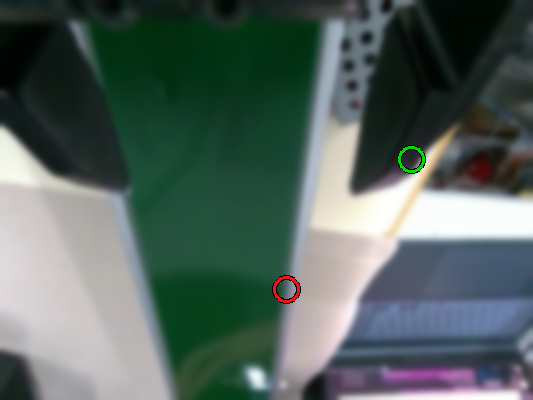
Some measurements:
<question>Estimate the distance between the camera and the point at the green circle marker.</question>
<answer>7 cm</answer>
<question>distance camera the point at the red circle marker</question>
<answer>15 cm</answer>
